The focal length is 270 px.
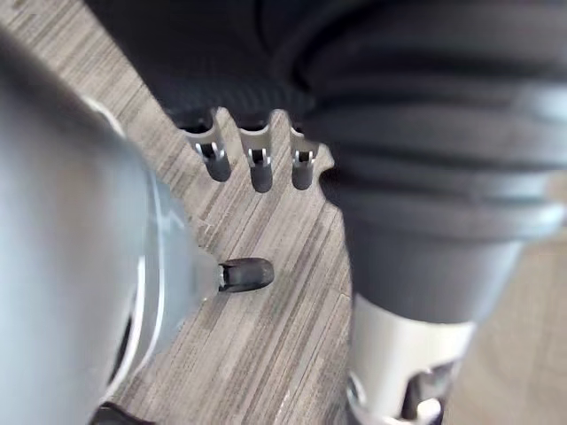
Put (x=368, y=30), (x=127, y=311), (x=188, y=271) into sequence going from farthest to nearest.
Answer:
(x=188, y=271), (x=127, y=311), (x=368, y=30)

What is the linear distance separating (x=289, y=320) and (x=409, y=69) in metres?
0.562

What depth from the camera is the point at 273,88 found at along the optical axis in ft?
0.227

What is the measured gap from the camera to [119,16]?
0.198ft

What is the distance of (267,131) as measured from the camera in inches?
5.79

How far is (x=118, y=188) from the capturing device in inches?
3.45

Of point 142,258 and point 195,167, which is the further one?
point 195,167

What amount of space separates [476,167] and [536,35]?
0.062 feet

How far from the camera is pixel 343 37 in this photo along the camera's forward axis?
0.046 meters

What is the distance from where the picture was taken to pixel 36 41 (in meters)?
0.543

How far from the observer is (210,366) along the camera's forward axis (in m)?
0.510

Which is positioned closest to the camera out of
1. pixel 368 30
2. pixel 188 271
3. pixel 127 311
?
pixel 368 30

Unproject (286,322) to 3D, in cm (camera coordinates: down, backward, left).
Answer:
(20.9, -55.3, 1.0)

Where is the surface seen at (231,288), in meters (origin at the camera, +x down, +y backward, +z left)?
(0.133, -0.533, 0.119)

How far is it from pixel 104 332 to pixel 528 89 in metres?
0.112

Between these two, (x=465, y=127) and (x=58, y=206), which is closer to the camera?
(x=465, y=127)

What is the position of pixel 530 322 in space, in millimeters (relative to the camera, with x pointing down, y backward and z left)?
(143, -377, -337)

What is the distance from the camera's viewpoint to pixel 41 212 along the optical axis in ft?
0.208

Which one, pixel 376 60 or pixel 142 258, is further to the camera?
pixel 142 258

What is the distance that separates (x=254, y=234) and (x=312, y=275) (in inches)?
6.06

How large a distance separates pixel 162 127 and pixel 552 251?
0.706 metres

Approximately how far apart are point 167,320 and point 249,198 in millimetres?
456

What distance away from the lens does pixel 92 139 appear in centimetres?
8.2
